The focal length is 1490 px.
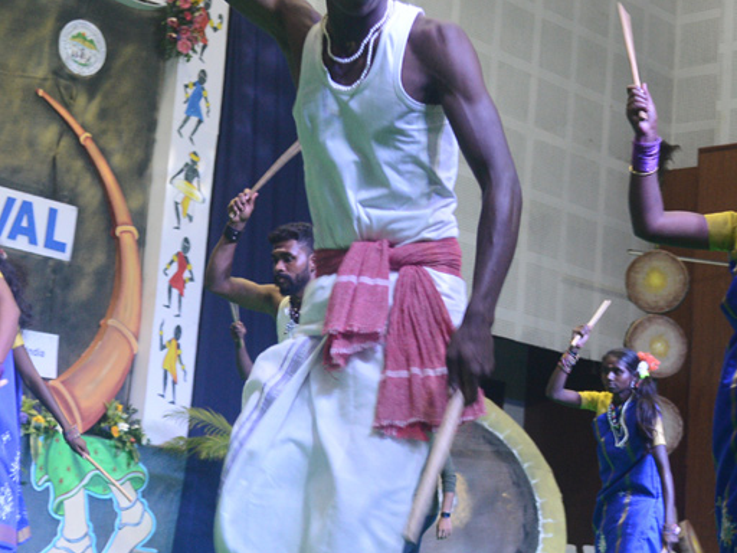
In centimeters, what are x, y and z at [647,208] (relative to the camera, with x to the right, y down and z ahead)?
(67, -16, 362)

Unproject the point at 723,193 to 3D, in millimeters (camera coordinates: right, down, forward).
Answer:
(3366, -780, 14228)

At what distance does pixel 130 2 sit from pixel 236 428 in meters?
8.30

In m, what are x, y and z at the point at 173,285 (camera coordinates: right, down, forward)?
(-1.36, 0.07, 10.37)

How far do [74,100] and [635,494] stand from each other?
16.5 ft

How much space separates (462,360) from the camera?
2419 mm

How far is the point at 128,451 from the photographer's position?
987cm

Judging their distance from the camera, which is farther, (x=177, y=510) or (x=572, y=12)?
(x=572, y=12)

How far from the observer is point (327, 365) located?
2491mm

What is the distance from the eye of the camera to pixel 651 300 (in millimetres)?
13105

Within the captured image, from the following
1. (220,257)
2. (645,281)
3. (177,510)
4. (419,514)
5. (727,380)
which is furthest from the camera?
(645,281)

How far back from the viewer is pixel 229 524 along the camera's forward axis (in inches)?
96.0

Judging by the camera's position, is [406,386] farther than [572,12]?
No

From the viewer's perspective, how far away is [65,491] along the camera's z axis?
31.3 feet

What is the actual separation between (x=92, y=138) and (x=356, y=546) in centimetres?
811

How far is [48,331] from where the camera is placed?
978 cm

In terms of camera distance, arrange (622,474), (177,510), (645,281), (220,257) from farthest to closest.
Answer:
1. (645,281)
2. (177,510)
3. (622,474)
4. (220,257)

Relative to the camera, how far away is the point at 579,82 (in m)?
14.2

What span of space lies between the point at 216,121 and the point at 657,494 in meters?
5.06

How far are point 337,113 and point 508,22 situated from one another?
36.6 ft

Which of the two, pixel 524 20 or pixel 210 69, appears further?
pixel 524 20

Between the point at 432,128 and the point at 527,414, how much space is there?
12.2m

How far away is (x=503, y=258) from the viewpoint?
2526 mm
